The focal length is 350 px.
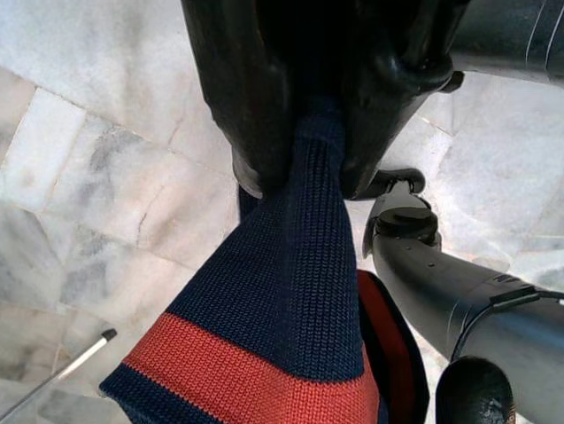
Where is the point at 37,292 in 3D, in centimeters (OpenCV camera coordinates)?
(-61.9, 20.3, 88.6)

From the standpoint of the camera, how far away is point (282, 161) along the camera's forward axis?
7.5 cm

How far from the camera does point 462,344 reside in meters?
0.256

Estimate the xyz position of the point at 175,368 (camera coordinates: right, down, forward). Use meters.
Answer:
(-0.022, 0.032, 0.072)

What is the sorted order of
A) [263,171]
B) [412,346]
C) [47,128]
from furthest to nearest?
[47,128] → [412,346] → [263,171]

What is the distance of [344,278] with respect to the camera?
0.067 metres

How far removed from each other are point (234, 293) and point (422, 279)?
0.274m

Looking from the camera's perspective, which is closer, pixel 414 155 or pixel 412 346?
pixel 412 346

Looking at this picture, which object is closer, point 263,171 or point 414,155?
point 263,171

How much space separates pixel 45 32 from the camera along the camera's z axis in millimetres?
683

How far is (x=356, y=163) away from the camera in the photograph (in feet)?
0.247

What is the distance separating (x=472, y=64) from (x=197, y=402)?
31.5 centimetres

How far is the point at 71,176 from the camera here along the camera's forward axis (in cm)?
77.5

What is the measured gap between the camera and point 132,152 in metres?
0.756

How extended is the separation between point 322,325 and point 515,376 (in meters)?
0.227

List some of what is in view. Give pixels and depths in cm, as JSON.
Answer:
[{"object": "knitted cloth", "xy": [299, 291], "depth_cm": 6.9}]

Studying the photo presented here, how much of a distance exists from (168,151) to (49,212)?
0.323 meters

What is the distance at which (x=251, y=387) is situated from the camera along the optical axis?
69 millimetres
